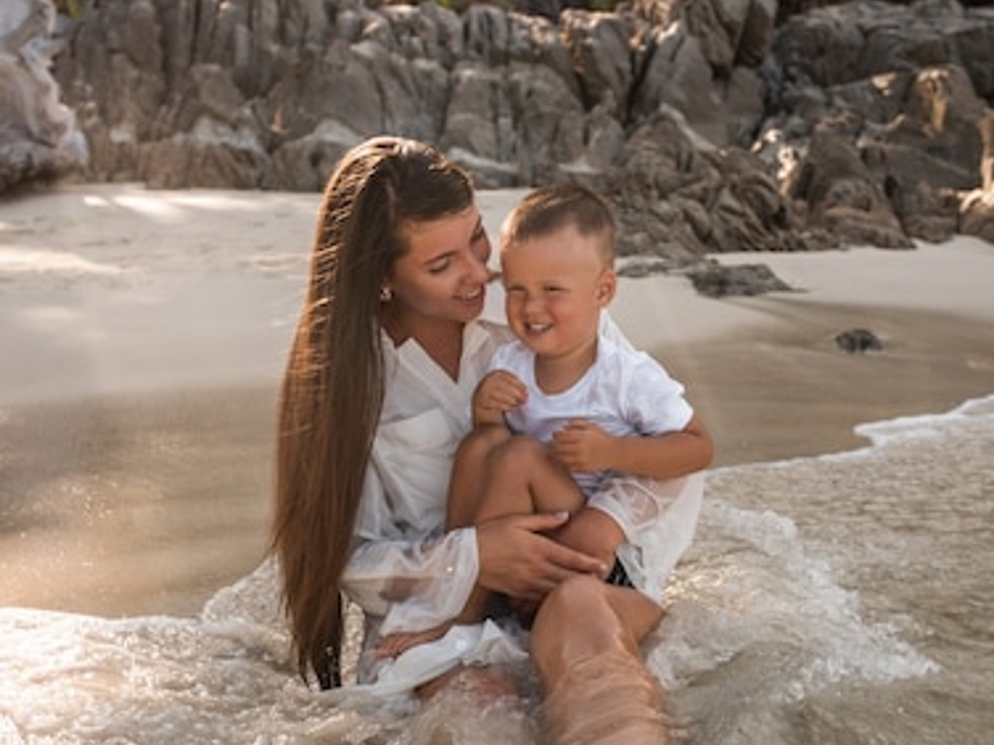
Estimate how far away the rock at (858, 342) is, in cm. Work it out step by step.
Endpoints: (834, 343), (881, 341)
True size ≈ 24.2 cm
Size in the image = √((881 − 834)² + (343 − 341)²) = 47 px
Focal length ≈ 1460 px
Depth = focal length × true size ÷ size in the image = 1460 × 24.2 ÷ 47 = 751.7 cm
